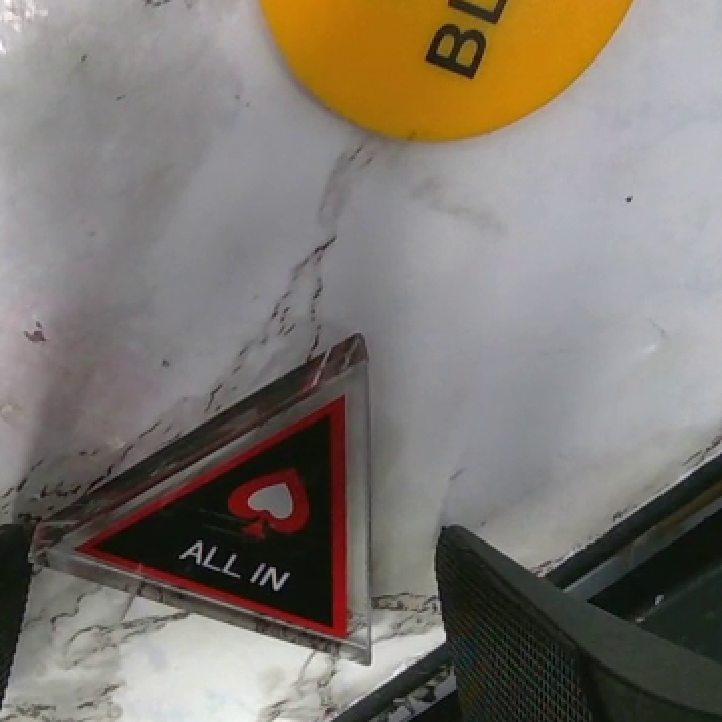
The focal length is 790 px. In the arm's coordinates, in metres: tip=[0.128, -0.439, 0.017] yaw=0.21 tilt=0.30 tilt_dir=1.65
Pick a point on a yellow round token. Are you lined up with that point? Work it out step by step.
Yellow round token: at (452, 31)
Where the gripper would land: (231, 543)
Error right in the image ≈ 0.030 m
Error up in the image ≈ 0.087 m
Image right, in the arm's axes = (cos(yaw), sin(yaw)) = (cos(0.21), sin(0.21)) = (0.978, 0.208)
Image up, in the arm's axes = (-sin(yaw), cos(yaw)) = (-0.208, 0.978)
Move = error right · image right + error up · image up = 0.030 · (0.978, 0.208) + 0.087 · (-0.208, 0.978) = (0.011, 0.091) m
New position = tip + move = (0.128, -0.439) + (0.011, 0.091) = (0.139, -0.348) m
Length of the move = √(0.011² + 0.091²) = 0.092 m
Lined up (within 0.02 m)? 0.092 ≥ 0.02, so no
